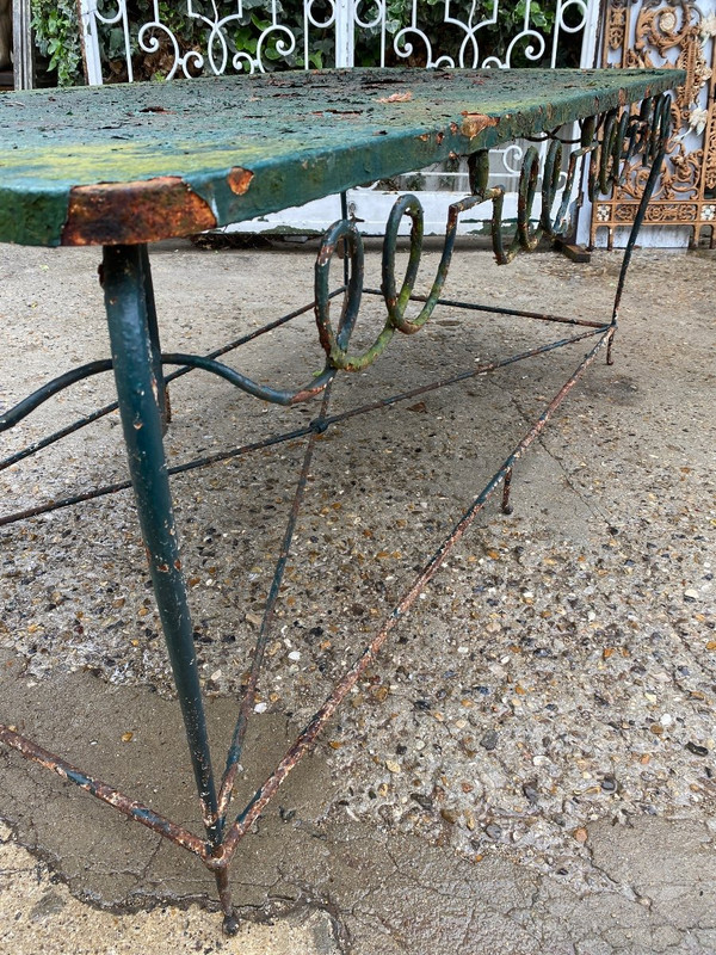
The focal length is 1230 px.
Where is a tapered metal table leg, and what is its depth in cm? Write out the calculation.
Position in the image: (156, 494)
Opposite edges: (113, 246), (214, 843)
Apparent size = √((214 − 113)² + (843 − 246)²) = 605 px
True size ≈ 59.1 cm
Depth = focal length × true size ÷ apparent size = 1230 × 59.1 ÷ 605 = 120.2 cm
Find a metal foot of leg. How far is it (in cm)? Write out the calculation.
Position in the image: (226, 903)
Opposite edges: (221, 869), (232, 935)
Apparent size = √((232 − 221)² + (935 − 869)²) = 67 px
True size ≈ 8.0 cm
Depth = focal length × true size ÷ apparent size = 1230 × 8.0 ÷ 67 = 146.9 cm
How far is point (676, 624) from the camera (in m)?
1.98
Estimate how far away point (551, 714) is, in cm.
179.4
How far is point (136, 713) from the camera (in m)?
1.81
